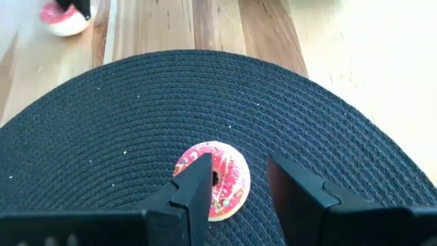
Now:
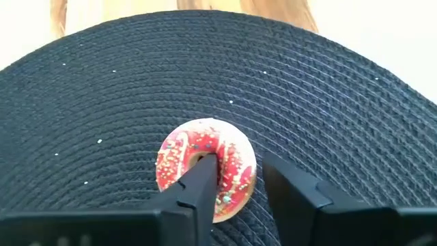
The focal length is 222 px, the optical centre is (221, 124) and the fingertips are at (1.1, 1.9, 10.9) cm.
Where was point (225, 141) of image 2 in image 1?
[226, 158]
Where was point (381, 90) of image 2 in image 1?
[348, 123]
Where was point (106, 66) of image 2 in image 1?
[131, 92]
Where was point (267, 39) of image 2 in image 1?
[261, 77]
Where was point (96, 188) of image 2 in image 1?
[121, 190]
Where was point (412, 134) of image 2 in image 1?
[369, 159]
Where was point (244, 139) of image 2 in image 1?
[241, 157]
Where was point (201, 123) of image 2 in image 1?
[208, 144]
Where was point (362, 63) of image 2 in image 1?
[335, 101]
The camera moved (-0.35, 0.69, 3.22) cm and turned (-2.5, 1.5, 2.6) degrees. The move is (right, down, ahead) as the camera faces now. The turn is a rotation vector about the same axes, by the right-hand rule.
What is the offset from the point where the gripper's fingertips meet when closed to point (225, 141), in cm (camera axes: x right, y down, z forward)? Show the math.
Same point in image 1: (226, 158)
Lens distortion: small
Corrected for the turn = (226, 158) rotated by (2.5, -1.5, -2.6) degrees = (221, 148)
Shift in y = 148 - 141 = 7 px, too small to triangulate
Estimated depth ≈ 10.2 cm
Right of the camera = (x - centre x) * depth / focal length = (225 - 221) * 10.2 / 222 = 0.2 cm
Down from the camera = (y - centre y) * depth / focal length = (141 - 124) * 10.2 / 222 = 0.8 cm
From the fingertips = (right, down, depth) - fingertips = (0.2, 0.8, 10.2) - (1.1, 1.9, 10.9) = (-0.9, -1.1, -0.7) cm
Between the fingers? maybe
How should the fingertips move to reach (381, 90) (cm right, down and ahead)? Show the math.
Same point in image 1: (348, 123)
Lens distortion: small
Corrected for the turn = (348, 123) rotated by (2.5, -1.5, -2.6) degrees = (340, 108)
Shift in x = 340 - 381 = -41 px
Pixels from centre = 340 - 221 = 119 px
Depth = (focal length * move right - pixels from centre * move ahead) / shift = (222 * (-0.35) - 119 * 3.22) / (-41) = (-77.7 - 383.18) / (-41) = -460.88 / (-41) = 11.2 cm
Right of the camera = (x - centre x) * depth / focal length = (381 - 221) * 11.2 / 222 = 8.1 cm
Down from the camera = (y - centre y) * depth / focal length = (90 - 124) * 11.2 / 222 = -1.7 cm
From the fingertips = (right, down, depth) - fingertips = (8.1, -1.7, 11.2) - (1.1, 1.9, 10.9) = (7.0, -3.6, 0.3) cm
Between the fingers? no
